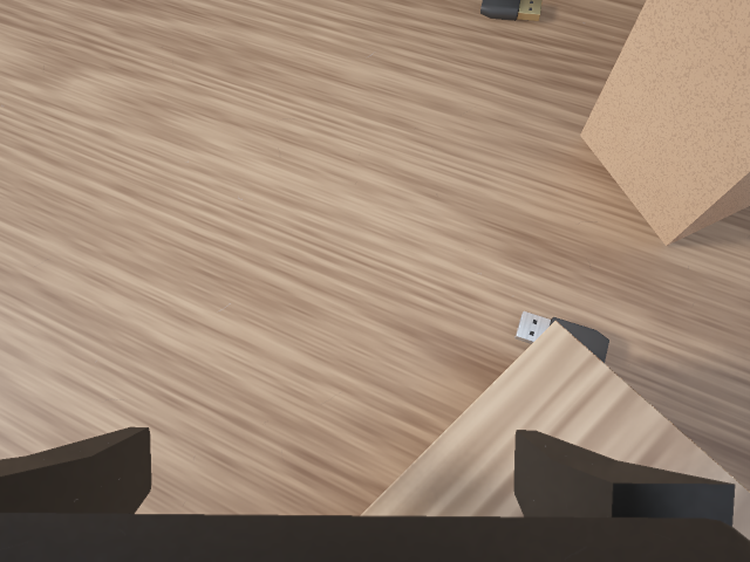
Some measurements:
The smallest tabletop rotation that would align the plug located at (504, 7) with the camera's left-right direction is 12 deg.
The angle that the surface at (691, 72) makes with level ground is 90 deg.
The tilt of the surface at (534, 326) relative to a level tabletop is 0 deg.
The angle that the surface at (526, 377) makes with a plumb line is 90 deg.
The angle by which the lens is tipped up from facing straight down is 21 deg.
